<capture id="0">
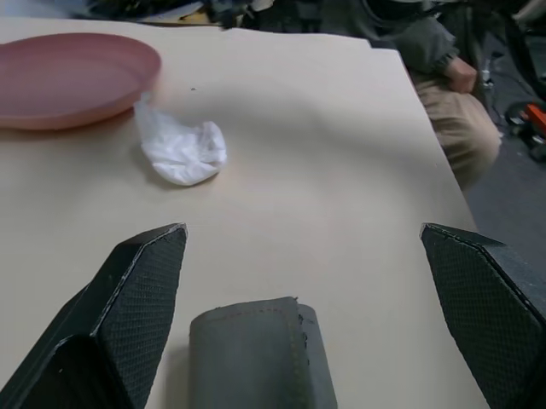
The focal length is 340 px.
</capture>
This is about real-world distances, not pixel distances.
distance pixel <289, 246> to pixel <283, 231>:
1.4 centimeters
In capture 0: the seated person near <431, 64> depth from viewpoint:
89.7 centimeters
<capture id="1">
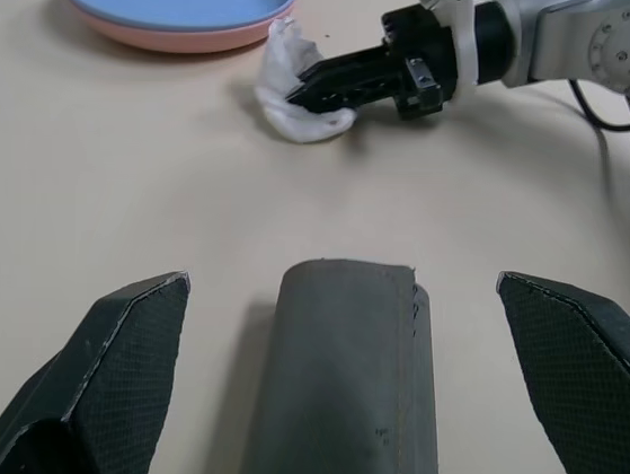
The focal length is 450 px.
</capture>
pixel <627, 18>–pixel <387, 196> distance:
16.2 centimeters
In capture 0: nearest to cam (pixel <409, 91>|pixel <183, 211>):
Pixel <183, 211>
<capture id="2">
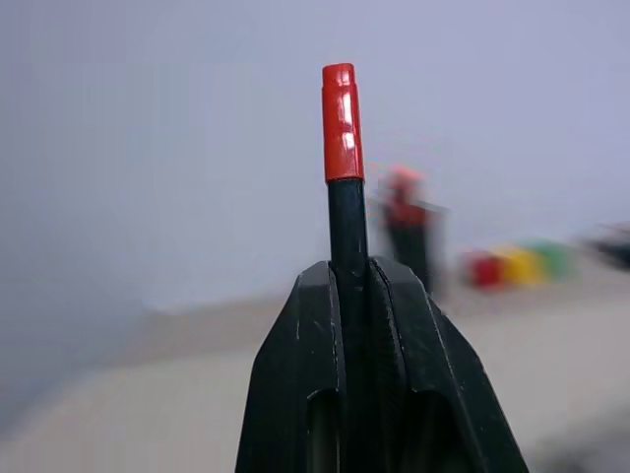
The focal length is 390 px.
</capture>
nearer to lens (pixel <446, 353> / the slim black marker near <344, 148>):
Pixel <446, 353>
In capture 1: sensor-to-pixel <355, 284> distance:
17.5 centimeters
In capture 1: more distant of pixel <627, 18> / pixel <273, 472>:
Pixel <627, 18>
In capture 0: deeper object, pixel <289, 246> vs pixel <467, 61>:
Pixel <467, 61>
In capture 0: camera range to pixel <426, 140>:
33.2 centimeters
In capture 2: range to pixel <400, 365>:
6.2 centimeters
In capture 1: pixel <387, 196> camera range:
26.6 centimeters
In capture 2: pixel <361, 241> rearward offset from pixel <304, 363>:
3.7 centimeters
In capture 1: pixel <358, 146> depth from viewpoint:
29.6 centimeters
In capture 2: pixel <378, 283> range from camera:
8.1 centimeters
